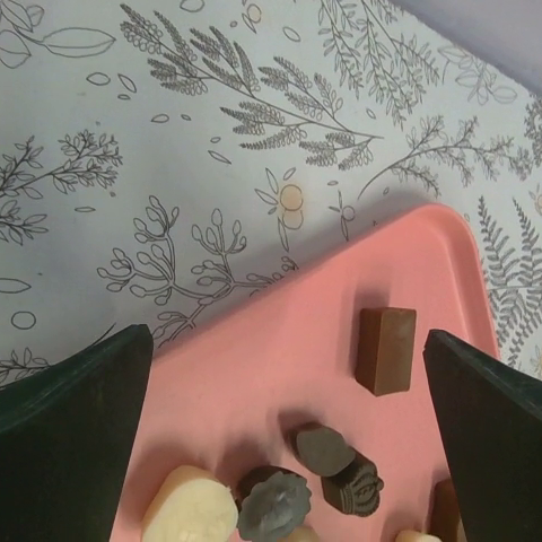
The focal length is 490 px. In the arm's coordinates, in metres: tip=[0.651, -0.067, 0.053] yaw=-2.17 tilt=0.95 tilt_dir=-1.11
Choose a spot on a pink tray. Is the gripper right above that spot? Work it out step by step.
Pink tray: at (253, 378)
Going straight down, the gripper lands at: (233, 319)
Offset right in the picture ~ 0.009 m
Offset up in the picture ~ -0.024 m
Picture right, in the arm's axes = (cos(yaw), sin(yaw)) = (cos(-2.17), sin(-2.17)) = (-0.564, -0.826)
Picture up, in the arm's axes = (-sin(yaw), cos(yaw)) = (0.826, -0.564)
Move = offset right * picture right + offset up * picture up = 0.009 * (-0.564, -0.826) + (-0.024) * (0.826, -0.564) = (-0.025, 0.006) m
Goal = tip + move = (0.651, -0.067) + (-0.025, 0.006) = (0.626, -0.061) m
Length of the move = sqrt((-0.025)**2 + 0.006**2) = 0.026 m
Lined up (within 0.02 m)? 0.026 >= 0.02, so no
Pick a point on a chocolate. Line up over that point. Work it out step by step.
Chocolate: at (385, 328)
Going straight down, the gripper lands at: (233, 319)
Offset right in the picture ~ 0.067 m
Offset up in the picture ~ -0.009 m
Picture right, in the arm's axes = (cos(yaw), sin(yaw)) = (cos(-2.17), sin(-2.17)) = (-0.564, -0.826)
Picture up, in the arm's axes = (-sin(yaw), cos(yaw)) = (0.826, -0.564)
Move = offset right * picture right + offset up * picture up = 0.067 * (-0.564, -0.826) + (-0.009) * (0.826, -0.564) = (-0.045, -0.050) m
Goal = tip + move = (0.651, -0.067) + (-0.045, -0.050) = (0.606, -0.117) m
Length of the move = sqrt((-0.045)**2 + (-0.050)**2) = 0.067 m
Lined up to begin with (within 0.02 m)? 0.067 >= 0.02, so no
